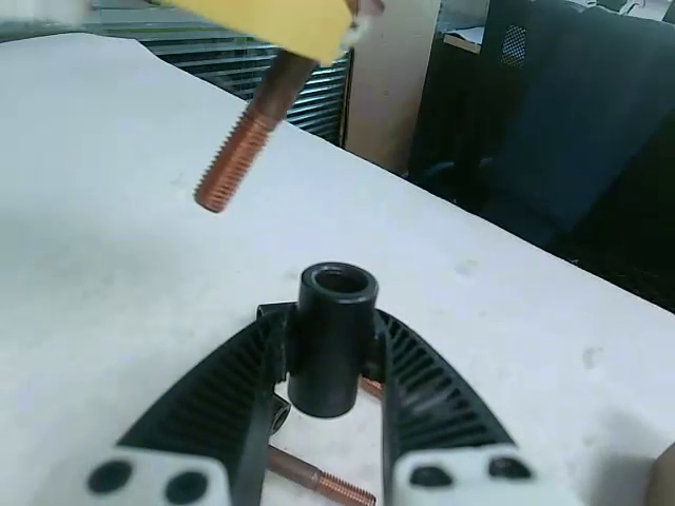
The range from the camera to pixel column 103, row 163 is forty-two centimetres.
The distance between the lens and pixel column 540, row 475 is eight centimetres.
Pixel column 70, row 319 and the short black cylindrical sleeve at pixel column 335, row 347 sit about twenty-one centimetres from each other.
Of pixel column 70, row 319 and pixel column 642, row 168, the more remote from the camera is pixel column 642, row 168.
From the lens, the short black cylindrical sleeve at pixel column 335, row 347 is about twelve centimetres away.
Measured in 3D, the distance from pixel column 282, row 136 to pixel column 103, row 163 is nineteen centimetres.
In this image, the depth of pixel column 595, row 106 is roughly thirty-eight centimetres.
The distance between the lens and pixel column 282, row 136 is fifty-four centimetres.
